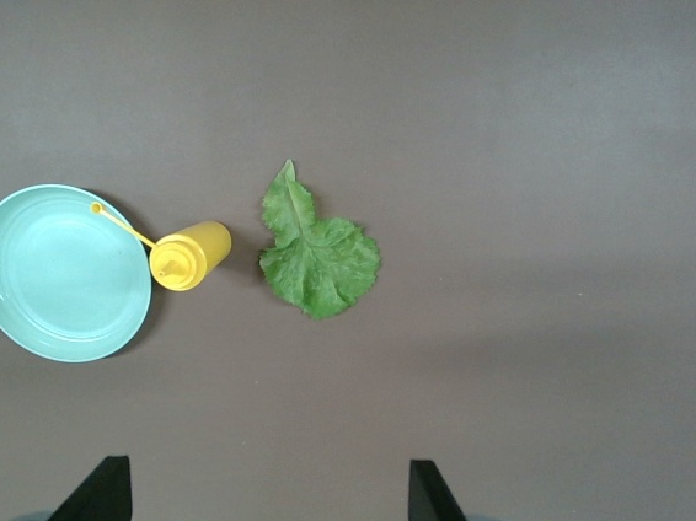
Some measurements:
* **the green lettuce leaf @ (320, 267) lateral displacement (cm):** right: 3
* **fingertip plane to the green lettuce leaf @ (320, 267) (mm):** 363
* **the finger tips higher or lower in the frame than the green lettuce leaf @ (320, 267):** lower
